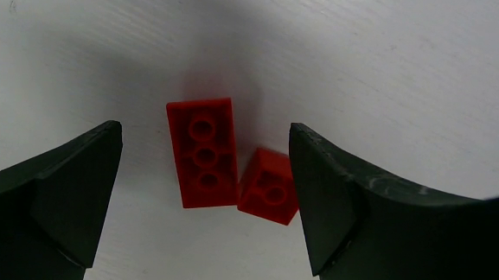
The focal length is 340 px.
Prompt: How far ahead of your fingertips is the long brick located at [202, 152], counting only the way the gripper faces? (in inches) Number only.
Response: 0.3

Prompt: What's the distance from the claw tips to the small brick located at [268, 187]? (in inches) Number only.
Response: 2.4

Prompt: For this frame, decide whether the end effector is aligned with the long brick located at [202, 152] to within 2 in.
Response: Yes

